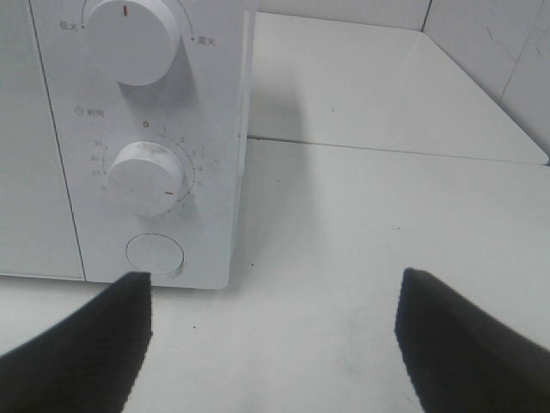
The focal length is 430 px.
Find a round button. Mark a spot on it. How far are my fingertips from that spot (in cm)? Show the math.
Where the fingertips would meet: at (275, 301), depth ~ 12.0 cm
Round button: at (151, 253), depth ~ 26.8 cm
Ahead = object depth - fingertip depth = 26.8 - 12.0 = 14.8 cm
Right of the fingertips ~ -7.7 cm
Down from the fingertips ~ 0.8 cm
Total distance = sqrt(ahead**2 + right**2 + down**2) = sqrt(14.8**2 + (-7.7)**2 + 0.8**2) = 16.7 cm
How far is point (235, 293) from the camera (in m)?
0.312
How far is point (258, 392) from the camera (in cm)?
25.3
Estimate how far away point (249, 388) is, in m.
0.255
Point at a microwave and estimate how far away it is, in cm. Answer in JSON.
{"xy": [125, 94], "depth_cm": 20.9}
